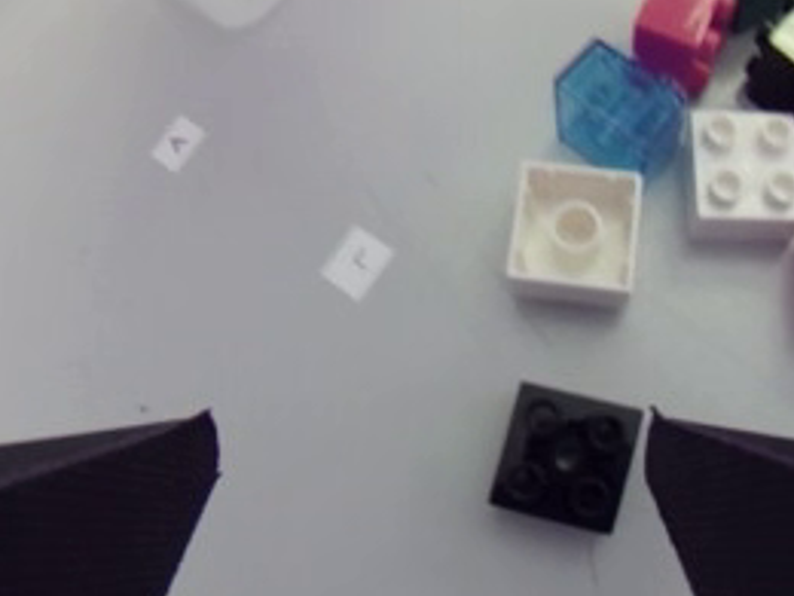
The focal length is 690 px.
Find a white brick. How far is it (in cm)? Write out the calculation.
Position in the image: (572, 236)
Opposite edges: (566, 299), (581, 166)
Span in pixels = √((581 − 566)² + (299 − 166)²) = 134 px
Real span ≈ 3.5 cm
Depth = focal length × real span / span in pixels = 690 × 3.5 / 134 = 18.0 cm
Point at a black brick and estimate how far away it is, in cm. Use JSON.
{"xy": [566, 456], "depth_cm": 16.1}
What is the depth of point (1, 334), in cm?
22.8
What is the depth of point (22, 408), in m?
0.216
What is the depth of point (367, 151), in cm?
21.7
